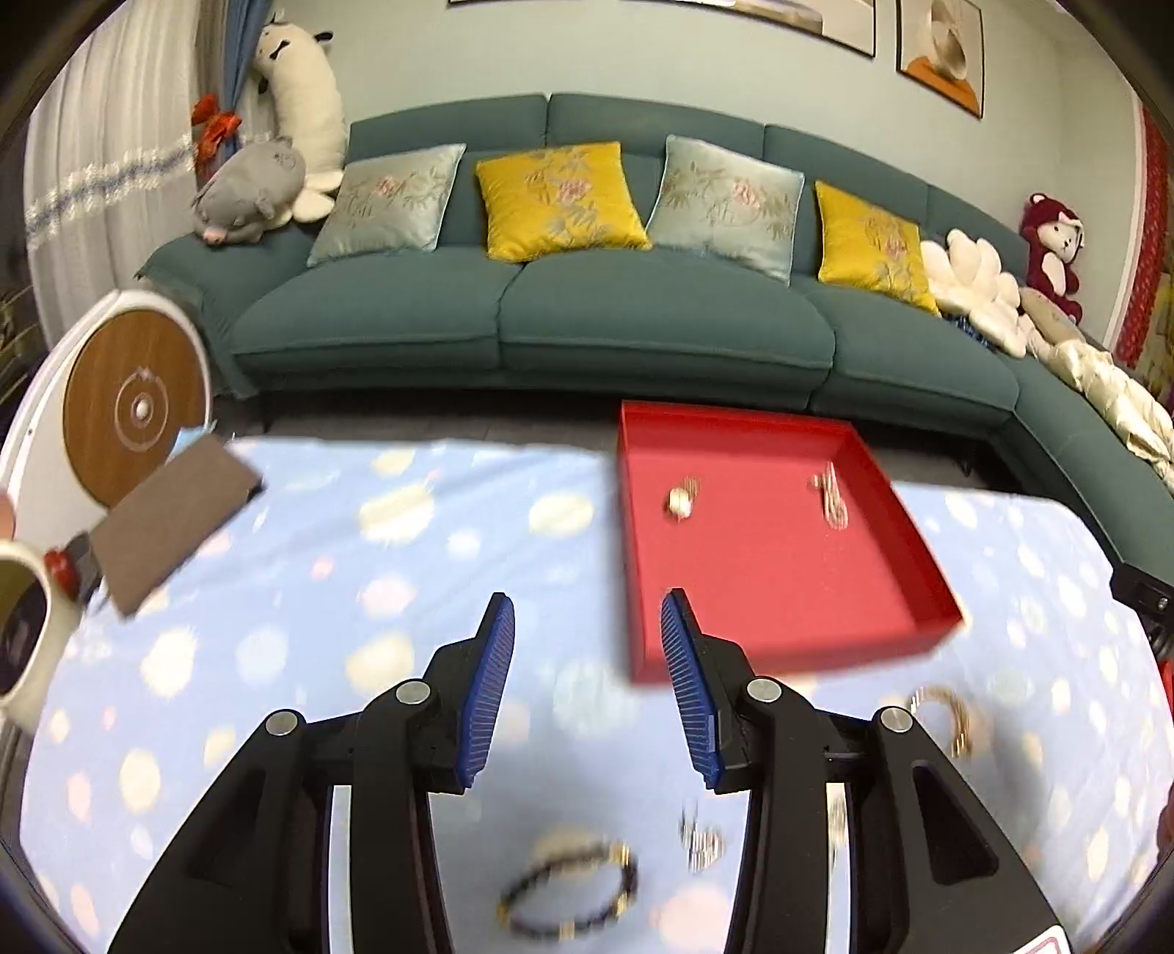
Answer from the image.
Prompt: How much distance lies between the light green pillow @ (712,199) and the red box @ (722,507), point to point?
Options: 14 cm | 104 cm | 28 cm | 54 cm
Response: 104 cm

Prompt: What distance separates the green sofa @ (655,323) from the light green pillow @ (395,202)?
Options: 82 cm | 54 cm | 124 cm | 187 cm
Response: 82 cm

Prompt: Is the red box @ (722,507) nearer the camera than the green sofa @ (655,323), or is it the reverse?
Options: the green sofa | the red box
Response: the red box

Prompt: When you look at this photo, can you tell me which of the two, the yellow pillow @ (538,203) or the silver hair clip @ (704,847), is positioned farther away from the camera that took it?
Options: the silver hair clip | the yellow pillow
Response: the yellow pillow

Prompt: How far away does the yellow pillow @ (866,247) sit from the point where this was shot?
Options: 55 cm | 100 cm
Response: 100 cm

